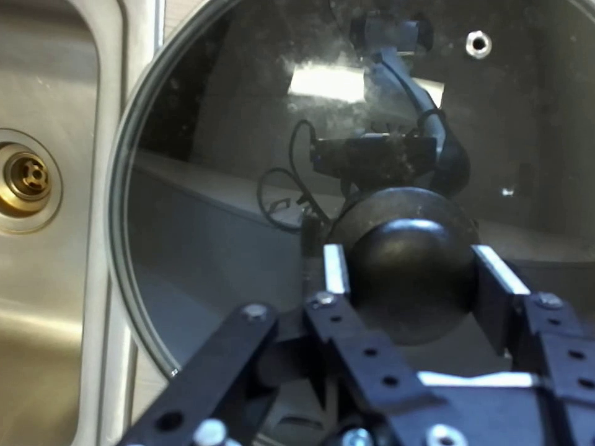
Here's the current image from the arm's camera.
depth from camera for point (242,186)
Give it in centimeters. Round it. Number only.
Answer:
20
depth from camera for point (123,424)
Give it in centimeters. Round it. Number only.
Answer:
37
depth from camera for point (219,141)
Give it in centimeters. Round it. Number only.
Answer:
20
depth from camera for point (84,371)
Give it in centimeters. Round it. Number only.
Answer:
36
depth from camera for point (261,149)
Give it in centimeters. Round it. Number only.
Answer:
19
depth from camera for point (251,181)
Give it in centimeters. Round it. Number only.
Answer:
20
